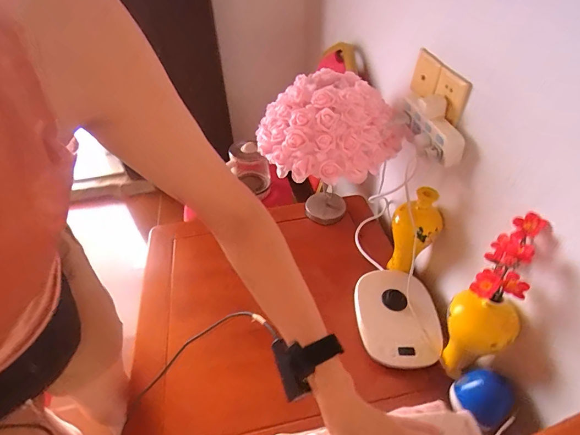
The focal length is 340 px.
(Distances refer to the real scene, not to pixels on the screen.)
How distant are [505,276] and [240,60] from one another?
1.574 m

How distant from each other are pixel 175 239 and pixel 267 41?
1.075 meters

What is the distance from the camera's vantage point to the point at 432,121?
62.9cm

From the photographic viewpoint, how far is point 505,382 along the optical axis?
557 millimetres

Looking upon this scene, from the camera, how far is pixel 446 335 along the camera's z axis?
0.678 m

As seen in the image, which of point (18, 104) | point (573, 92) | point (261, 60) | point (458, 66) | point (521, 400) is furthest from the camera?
point (261, 60)

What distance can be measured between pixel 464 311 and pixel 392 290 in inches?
7.09

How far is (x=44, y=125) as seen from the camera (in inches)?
8.52

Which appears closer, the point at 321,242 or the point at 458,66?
the point at 458,66

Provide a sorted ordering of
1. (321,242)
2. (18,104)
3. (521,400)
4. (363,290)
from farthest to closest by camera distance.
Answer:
(321,242), (363,290), (521,400), (18,104)

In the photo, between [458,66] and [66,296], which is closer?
[66,296]

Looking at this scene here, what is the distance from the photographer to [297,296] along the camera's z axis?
37.5 centimetres

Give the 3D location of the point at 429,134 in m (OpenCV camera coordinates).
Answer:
(0.267, -0.158, 0.645)

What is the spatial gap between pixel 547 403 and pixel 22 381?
2.461 ft

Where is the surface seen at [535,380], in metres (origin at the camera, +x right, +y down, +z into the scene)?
(0.384, 0.254, 0.527)

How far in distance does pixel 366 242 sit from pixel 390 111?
1.100 feet

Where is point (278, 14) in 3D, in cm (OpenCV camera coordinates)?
(-4.9, -84.3, 140.2)

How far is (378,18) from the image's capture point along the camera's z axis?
0.872 meters

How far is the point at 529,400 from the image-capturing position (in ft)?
1.743

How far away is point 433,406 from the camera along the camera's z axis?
480mm

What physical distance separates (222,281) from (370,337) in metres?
0.338

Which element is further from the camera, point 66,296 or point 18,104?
point 66,296

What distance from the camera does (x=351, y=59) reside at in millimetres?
956
